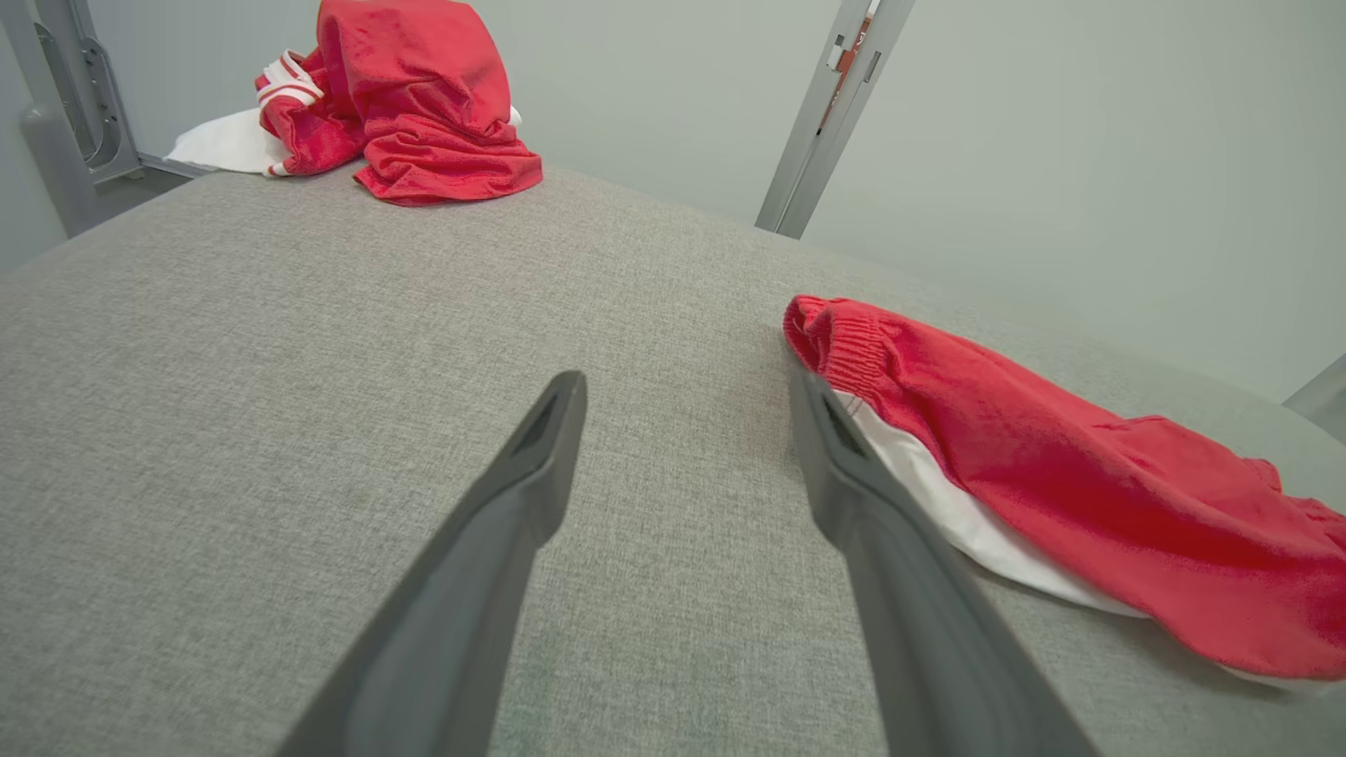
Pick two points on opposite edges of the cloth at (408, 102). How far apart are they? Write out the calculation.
Actual span ≈ 14.7 cm
Edges: (259, 102), (508, 102)
Apparent span = 508 - 259 = 249 px
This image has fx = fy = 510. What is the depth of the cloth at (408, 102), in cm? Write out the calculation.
Distance = focal length × actual span / apparent span = 510 × 14.7 / 249 = 30.1 cm
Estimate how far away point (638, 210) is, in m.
0.391
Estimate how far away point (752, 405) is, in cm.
24.5
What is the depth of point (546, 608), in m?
0.159
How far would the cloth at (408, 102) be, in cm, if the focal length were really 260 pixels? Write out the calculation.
Distance = focal length × actual span / apparent span = 260 × 14.7 / 249 = 15.3 cm
